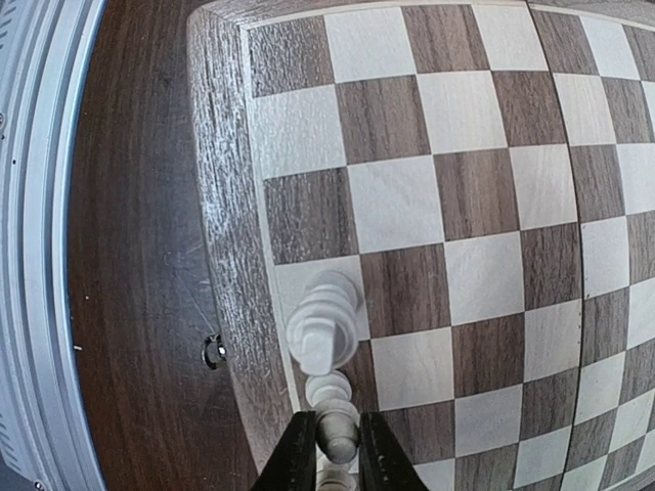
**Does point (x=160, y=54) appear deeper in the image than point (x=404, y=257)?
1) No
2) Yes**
2)

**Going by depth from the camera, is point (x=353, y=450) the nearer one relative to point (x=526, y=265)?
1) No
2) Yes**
2)

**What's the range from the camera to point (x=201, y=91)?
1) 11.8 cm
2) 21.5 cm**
1)

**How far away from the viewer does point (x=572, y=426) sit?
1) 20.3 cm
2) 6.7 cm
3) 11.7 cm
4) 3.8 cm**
3)

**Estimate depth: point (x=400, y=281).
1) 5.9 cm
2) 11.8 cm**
2)

